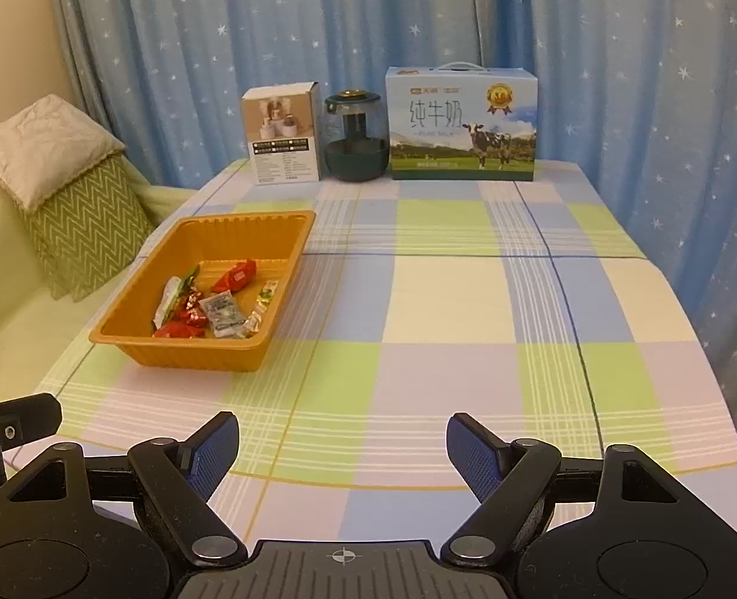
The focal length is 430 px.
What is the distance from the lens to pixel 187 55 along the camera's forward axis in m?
1.182

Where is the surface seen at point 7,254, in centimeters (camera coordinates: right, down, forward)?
(-113.3, -15.6, 104.5)

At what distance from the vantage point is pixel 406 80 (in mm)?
710

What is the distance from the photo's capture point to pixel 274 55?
3.454ft

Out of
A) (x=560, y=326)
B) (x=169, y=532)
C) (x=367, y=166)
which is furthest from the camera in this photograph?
(x=367, y=166)

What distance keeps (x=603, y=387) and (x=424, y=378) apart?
0.616 feet

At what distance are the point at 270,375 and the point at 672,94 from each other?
3.148 feet

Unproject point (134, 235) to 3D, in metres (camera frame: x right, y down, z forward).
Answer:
(-0.765, -0.219, 1.300)

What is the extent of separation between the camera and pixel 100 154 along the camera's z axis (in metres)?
1.193

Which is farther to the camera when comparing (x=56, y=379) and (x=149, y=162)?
(x=149, y=162)

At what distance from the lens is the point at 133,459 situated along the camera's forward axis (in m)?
0.078

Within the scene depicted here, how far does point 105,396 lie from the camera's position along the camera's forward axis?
42.8 centimetres

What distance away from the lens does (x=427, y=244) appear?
629mm

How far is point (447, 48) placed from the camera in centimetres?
80.9

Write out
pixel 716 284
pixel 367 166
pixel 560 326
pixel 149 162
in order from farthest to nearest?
pixel 149 162
pixel 716 284
pixel 367 166
pixel 560 326

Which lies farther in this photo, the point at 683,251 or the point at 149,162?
the point at 149,162

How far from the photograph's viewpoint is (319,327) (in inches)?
19.85

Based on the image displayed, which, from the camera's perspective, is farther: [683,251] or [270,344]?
[683,251]

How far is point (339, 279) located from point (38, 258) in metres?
1.208

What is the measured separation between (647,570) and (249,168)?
101.1 cm

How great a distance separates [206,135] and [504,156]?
102.8cm

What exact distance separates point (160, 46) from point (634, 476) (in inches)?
61.83

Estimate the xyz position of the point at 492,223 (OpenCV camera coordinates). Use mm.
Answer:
(194, -118, 666)
